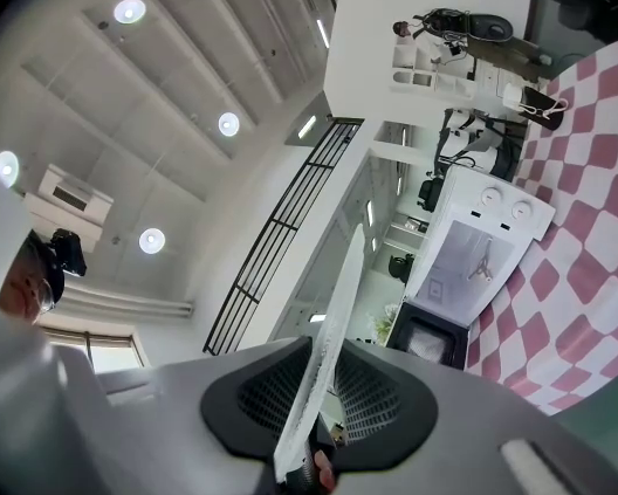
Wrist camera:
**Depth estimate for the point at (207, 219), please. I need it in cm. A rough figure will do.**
431 centimetres or so.

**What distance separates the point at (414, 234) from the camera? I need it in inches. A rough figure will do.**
Its depth is about 206 inches.

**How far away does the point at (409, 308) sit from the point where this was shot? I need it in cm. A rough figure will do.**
I'd say 46 centimetres.

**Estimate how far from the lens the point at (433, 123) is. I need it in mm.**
Close to 2429 millimetres.

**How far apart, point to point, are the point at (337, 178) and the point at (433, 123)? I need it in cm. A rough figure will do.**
The distance is about 215 centimetres.

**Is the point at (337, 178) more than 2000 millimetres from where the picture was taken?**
yes

